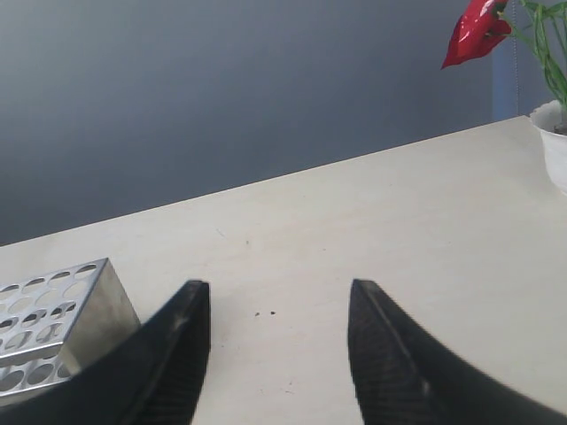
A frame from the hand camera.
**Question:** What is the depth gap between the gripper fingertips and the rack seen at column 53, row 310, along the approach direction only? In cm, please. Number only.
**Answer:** 20.8

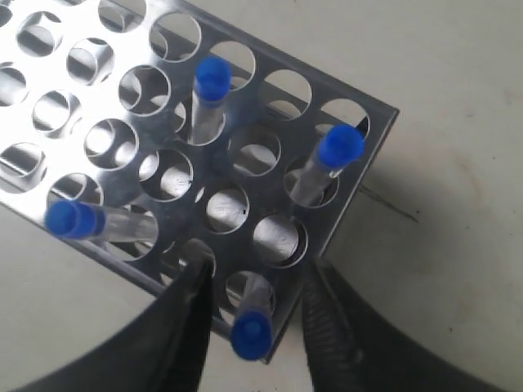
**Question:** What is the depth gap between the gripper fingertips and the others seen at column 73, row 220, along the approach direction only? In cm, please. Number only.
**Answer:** 1.0

